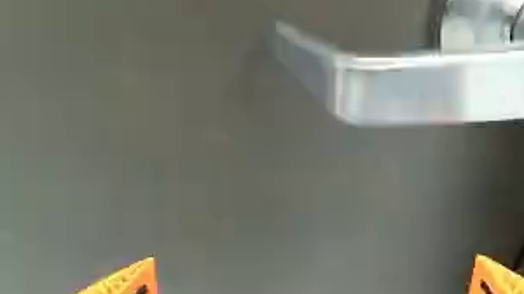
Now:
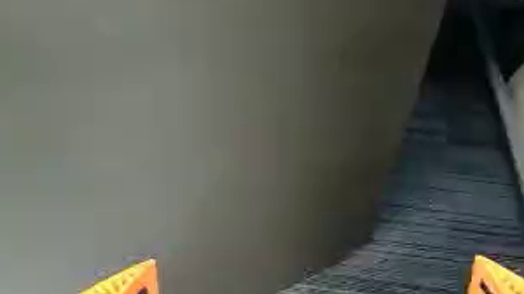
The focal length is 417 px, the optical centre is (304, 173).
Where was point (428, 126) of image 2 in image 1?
hidden
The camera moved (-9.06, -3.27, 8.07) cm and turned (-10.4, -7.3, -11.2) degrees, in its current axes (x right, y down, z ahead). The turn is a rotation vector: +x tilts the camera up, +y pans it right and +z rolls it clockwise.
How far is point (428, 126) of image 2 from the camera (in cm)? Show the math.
In image 1: hidden, so can't triangulate
Depth by eye ≈ 150.8 cm
